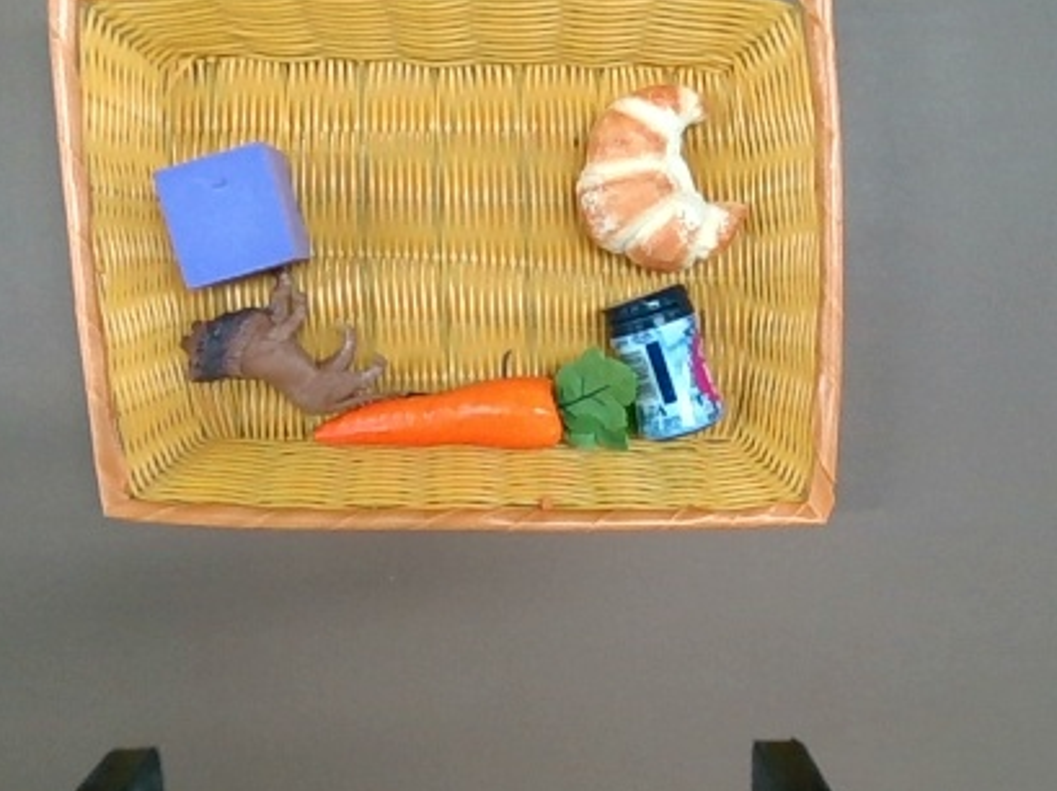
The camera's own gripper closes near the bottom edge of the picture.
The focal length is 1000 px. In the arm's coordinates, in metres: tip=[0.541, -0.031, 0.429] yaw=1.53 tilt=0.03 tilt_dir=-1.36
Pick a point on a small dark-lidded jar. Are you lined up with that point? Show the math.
Small dark-lidded jar: at (665, 360)
Spot straight below the gripper: (525, 415)
Error right in the picture ≈ 0.076 m
Error up in the picture ≈ 0.030 m
Picture right, in the arm's axes = (cos(yaw), sin(yaw)) = (cos(1.53), sin(1.53)) = (0.041, 0.999)
Picture up, in the arm's axes = (-sin(yaw), cos(yaw)) = (-0.999, 0.041)
Move = error right × picture right + error up × picture up = 0.076 × (0.041, 0.999) + 0.030 × (-0.999, 0.041) = (-0.027, 0.077) m
Goal = tip + move = (0.541, -0.031) + (-0.027, 0.077) = (0.514, 0.046) m
Length of the move = √((-0.027)² + 0.077²) = 0.082 m
Lined up (within 0.02 m)? 0.082 ≥ 0.02, so no
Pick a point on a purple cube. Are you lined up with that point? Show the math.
Purple cube: at (231, 213)
Spot straight below the gripper: (525, 415)
Error right in the picture ≈ -0.146 m
Error up in the picture ≈ 0.110 m
Picture right, in the arm's axes = (cos(yaw), sin(yaw)) = (cos(1.53), sin(1.53)) = (0.041, 0.999)
Picture up, in the arm's axes = (-sin(yaw), cos(yaw)) = (-0.999, 0.041)
Move = error right × picture right + error up × picture up = -0.146 × (0.041, 0.999) + 0.110 × (-0.999, 0.041) = (-0.116, -0.141) m
Goal = tip + move = (0.541, -0.031) + (-0.116, -0.141) = (0.425, -0.172) m
Length of the move = √((-0.116)² + (-0.141)²) = 0.183 m
Lined up (within 0.02 m)? 0.183 ≥ 0.02, so no
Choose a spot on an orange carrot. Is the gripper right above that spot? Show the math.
Orange carrot: at (453, 414)
Spot straight below the gripper: (525, 415)
Error right in the picture ≈ -0.040 m
Error up in the picture ≈ 0.000 m
Picture right, in the arm's axes = (cos(yaw), sin(yaw)) = (cos(1.53), sin(1.53)) = (0.041, 0.999)
Picture up, in the arm's axes = (-sin(yaw), cos(yaw)) = (-0.999, 0.041)
Move = error right × picture right + error up × picture up = -0.040 × (0.041, 0.999) + 0.000 × (-0.999, 0.041) = (-0.002, -0.040) m
Goal = tip + move = (0.541, -0.031) + (-0.002, -0.040) = (0.539, -0.071) m
Length of the move = √((-0.002)² + (-0.040)²) = 0.040 m
Lined up (within 0.02 m)? 0.040 ≥ 0.02, so no
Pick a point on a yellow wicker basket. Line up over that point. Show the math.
Yellow wicker basket: at (445, 507)
Spot straight below the gripper: (525, 415)
Error right in the picture ≈ -0.042 m
Error up in the picture ≈ -0.046 m
Picture right, in the arm's axes = (cos(yaw), sin(yaw)) = (cos(1.53), sin(1.53)) = (0.041, 0.999)
Picture up, in the arm's axes = (-sin(yaw), cos(yaw)) = (-0.999, 0.041)
Move = error right × picture right + error up × picture up = -0.042 × (0.041, 0.999) + (-0.046) × (-0.999, 0.041) = (0.044, -0.044) m
Goal = tip + move = (0.541, -0.031) + (0.044, -0.044) = (0.585, -0.075) m
Length of the move = √(0.044² + (-0.044)²) = 0.062 m
Lined up to begin with (within 0.02 m)? 0.062 ≥ 0.02, so no
